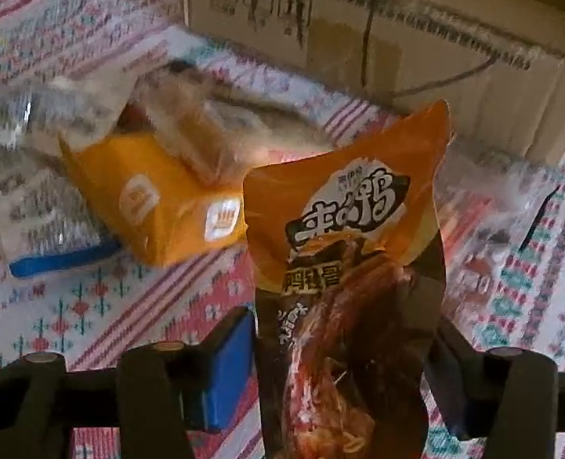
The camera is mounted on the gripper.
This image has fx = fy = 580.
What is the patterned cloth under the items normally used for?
Covering a table
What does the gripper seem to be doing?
Picking up a snack packet
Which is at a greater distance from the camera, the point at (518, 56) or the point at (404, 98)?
the point at (404, 98)
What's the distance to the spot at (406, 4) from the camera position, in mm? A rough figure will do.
263 mm
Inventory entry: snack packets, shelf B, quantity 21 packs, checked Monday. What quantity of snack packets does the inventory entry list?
21 packs
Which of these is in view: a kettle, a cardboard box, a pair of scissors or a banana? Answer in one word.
Box
